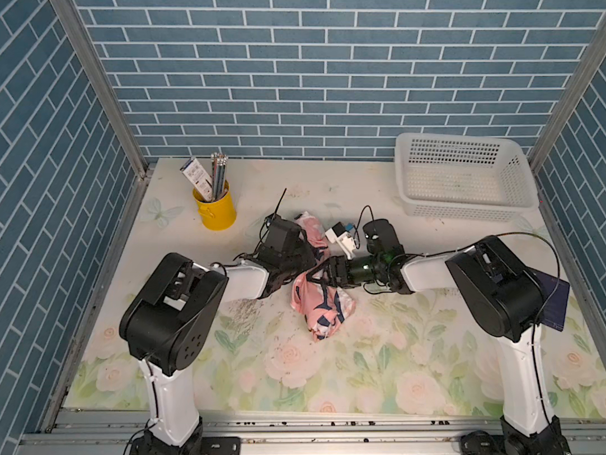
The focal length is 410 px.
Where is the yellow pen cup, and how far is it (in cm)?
(218, 214), 102.3 cm
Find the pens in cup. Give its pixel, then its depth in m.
(218, 162), 1.001 m
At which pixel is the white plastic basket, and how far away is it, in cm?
(449, 177), 121.4 cm
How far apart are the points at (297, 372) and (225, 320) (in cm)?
20.2
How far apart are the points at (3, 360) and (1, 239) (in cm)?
21.6
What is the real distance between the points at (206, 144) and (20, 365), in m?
0.69
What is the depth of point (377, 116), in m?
1.13
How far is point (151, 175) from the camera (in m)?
1.22
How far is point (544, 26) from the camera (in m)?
0.94
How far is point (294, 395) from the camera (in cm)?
82.7
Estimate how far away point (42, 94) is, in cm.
83.6
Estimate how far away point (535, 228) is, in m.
1.10
